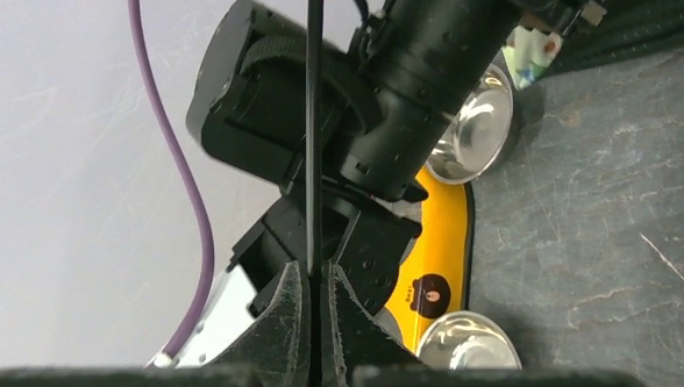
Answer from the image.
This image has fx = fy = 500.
Q: What is the distance between the camera and point 543,359 in cm?
A: 48 centimeters
Q: hey which is further back, point 496,208 or point 286,54
A: point 496,208
Q: Now find how far point 104,128 is from point 496,208. Give it in cm.
A: 46 centimeters
Q: How much is the distance from point 227,213 to point 393,41 in cm?
A: 48 centimeters
Q: Which sits in front relative to the camera, point 393,41 or point 227,213?
A: point 393,41
Q: Point 543,359 is how far from point 517,243 in cm?
A: 12 centimeters
Q: Depth estimate for point 517,243, please. Give it in cm.
A: 53 centimeters
